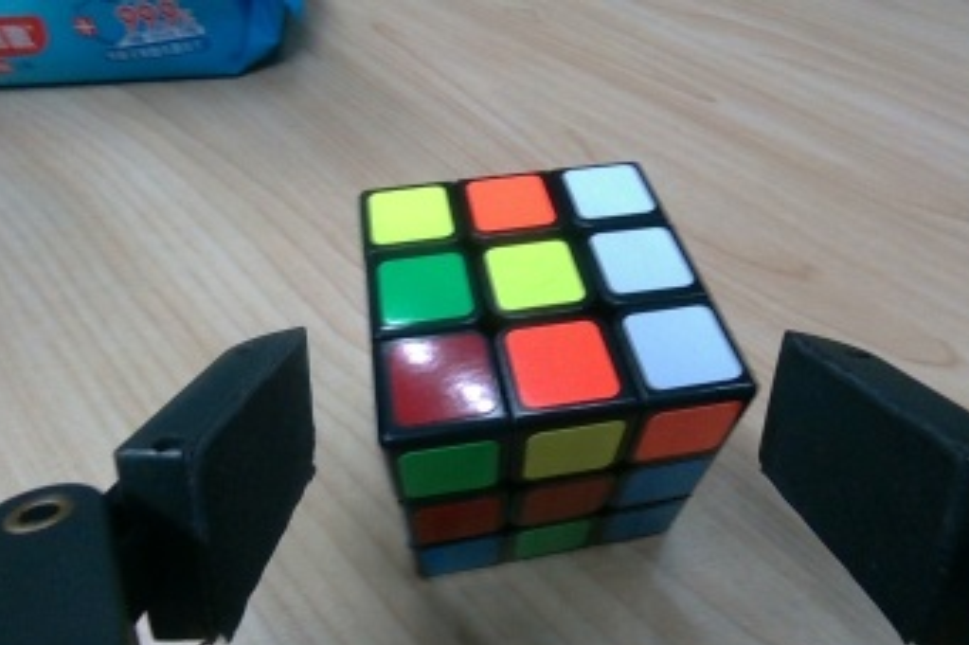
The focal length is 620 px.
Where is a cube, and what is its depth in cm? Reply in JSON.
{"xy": [544, 353], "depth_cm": 8.9}
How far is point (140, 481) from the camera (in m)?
0.06
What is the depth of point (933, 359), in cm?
16.2
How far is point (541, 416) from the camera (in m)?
0.09
